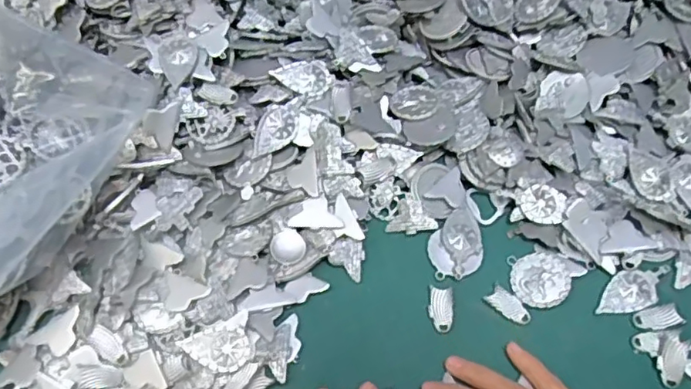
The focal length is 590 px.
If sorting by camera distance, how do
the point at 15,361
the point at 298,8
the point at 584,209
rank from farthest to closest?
the point at 298,8 → the point at 584,209 → the point at 15,361

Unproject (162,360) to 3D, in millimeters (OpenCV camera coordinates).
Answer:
(-114, 103, 364)

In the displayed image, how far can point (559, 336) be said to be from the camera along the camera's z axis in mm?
374

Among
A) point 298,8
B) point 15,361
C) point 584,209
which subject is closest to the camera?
point 15,361

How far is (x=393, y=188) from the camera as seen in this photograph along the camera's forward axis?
1.370 feet

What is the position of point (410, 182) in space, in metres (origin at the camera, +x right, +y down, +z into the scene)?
(0.046, -0.008, 0.418)

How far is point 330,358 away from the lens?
1.210ft

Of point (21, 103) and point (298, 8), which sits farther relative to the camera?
point (298, 8)

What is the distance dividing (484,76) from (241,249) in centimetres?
22.5

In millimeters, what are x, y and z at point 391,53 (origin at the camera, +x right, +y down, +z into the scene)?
(36, -110, 461)

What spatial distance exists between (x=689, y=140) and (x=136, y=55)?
0.40 metres

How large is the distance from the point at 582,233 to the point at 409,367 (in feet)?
0.48

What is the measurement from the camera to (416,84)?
1.541 ft

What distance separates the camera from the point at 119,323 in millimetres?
365

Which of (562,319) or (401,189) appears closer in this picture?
(562,319)

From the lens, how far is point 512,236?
0.41 meters

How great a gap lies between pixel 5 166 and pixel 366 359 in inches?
9.74

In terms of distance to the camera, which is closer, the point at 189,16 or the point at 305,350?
the point at 305,350

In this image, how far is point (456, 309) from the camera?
0.38 metres

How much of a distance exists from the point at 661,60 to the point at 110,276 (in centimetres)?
42.7

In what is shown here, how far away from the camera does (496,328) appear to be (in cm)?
37.7

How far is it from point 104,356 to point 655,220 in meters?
0.37

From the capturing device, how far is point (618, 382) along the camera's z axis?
1.191 ft
